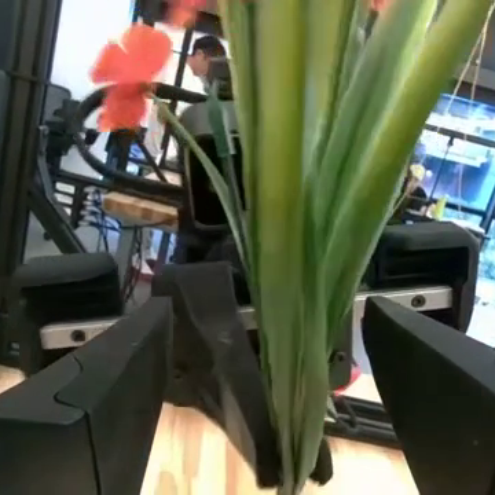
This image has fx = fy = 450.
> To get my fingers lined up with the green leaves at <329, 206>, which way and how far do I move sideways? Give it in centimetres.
right 1 cm
